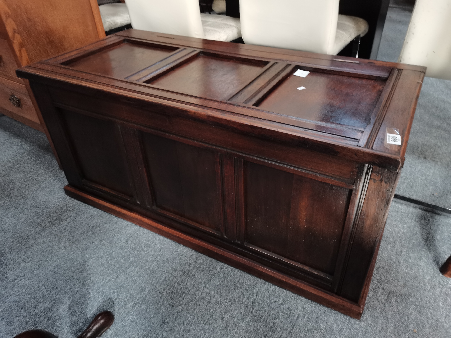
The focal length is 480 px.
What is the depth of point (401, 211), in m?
1.553
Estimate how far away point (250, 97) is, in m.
1.166
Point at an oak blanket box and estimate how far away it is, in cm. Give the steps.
Location: (238, 152)
Edges: (17, 73), (389, 196)
Size in pixels = √((389 − 17)² + (196 − 73)²) = 392 px
Actual size ≈ 102.0 cm
Distance from the camera = focal length × actual size ÷ size in pixels = 480 × 102.0 ÷ 392 = 124.9 cm
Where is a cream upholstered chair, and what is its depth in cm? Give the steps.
Location: (114, 15)
Edges: (100, 14), (129, 17)
Size in pixels = √((129 − 100)² + (17 − 14)²) = 29 px
Actual size ≈ 13.0 cm
Distance from the camera = focal length × actual size ÷ size in pixels = 480 × 13.0 ÷ 29 = 215.2 cm
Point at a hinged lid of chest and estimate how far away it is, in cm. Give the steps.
Location: (255, 84)
Edges: (28, 67), (412, 108)
Size in pixels = √((412 − 28)² + (108 − 67)²) = 386 px
Actual size ≈ 101.4 cm
Distance from the camera = focal length × actual size ÷ size in pixels = 480 × 101.4 ÷ 386 = 126.1 cm
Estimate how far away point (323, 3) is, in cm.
147.0
